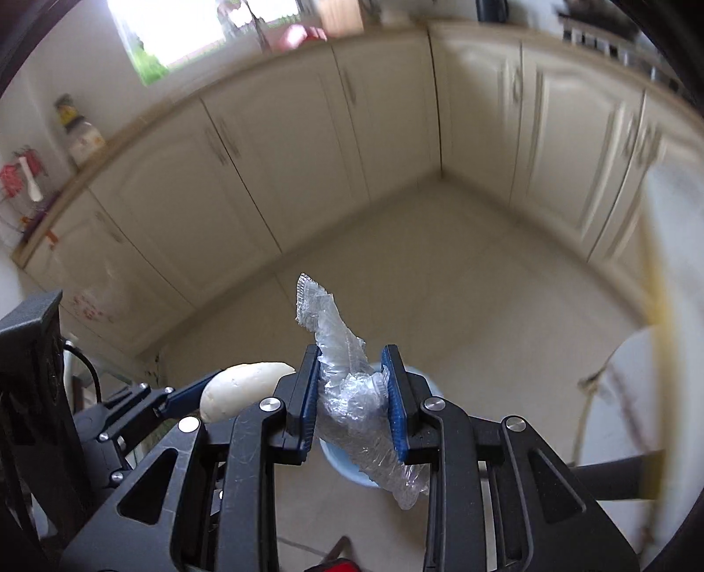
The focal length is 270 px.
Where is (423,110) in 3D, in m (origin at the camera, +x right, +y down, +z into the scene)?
(0.320, -0.745, 0.967)

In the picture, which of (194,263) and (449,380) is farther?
(194,263)

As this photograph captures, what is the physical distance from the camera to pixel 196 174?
28.10 inches

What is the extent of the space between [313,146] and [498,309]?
2.798 feet

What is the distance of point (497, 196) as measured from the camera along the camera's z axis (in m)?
1.022

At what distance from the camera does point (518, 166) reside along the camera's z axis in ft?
2.663

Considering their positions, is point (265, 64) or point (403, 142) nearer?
point (265, 64)

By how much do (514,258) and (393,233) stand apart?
51.4 centimetres

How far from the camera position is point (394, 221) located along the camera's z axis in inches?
45.74

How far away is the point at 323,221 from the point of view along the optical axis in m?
1.129

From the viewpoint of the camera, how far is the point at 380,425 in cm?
10.0

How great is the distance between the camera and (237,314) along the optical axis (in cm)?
105.8

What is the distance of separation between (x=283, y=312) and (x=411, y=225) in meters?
0.641

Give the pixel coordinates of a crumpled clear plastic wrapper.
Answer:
(347, 396)

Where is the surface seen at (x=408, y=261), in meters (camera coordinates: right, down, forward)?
(0.230, -0.085, 1.022)

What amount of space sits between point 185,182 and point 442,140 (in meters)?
1.088

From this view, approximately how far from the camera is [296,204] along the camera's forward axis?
1.005 metres

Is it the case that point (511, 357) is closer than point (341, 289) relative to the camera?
Yes
